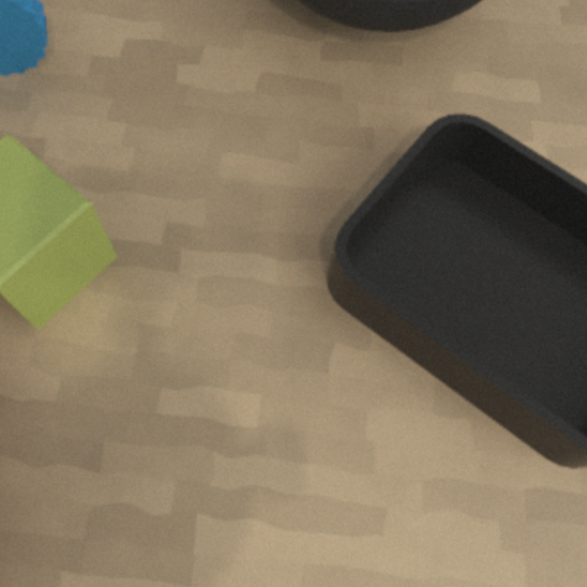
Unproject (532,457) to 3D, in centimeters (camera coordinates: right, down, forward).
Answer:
(9.7, 6.7, 23.8)

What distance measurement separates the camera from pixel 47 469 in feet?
0.728

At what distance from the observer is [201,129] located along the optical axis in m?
0.290

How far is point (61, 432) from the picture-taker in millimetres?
228

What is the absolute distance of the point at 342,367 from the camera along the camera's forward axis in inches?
9.75

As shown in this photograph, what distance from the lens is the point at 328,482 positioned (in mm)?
228

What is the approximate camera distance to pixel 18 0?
0.262 meters

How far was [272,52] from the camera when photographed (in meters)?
0.311

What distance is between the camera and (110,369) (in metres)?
0.240
